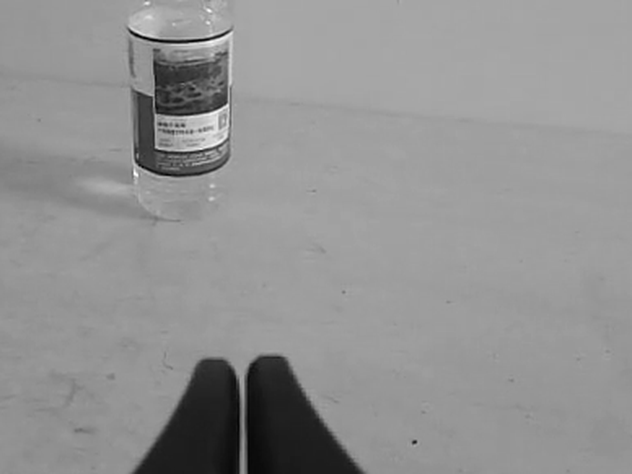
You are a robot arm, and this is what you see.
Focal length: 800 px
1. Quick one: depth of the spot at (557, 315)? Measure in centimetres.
About 46.6 centimetres
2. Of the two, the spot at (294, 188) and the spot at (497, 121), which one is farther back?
The spot at (497, 121)
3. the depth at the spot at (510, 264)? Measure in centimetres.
About 50.7 centimetres
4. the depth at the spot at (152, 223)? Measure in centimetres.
About 51.6 centimetres
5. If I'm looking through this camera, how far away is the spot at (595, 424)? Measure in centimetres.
About 39.7 centimetres
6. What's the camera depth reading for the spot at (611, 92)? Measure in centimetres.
About 65.3 centimetres
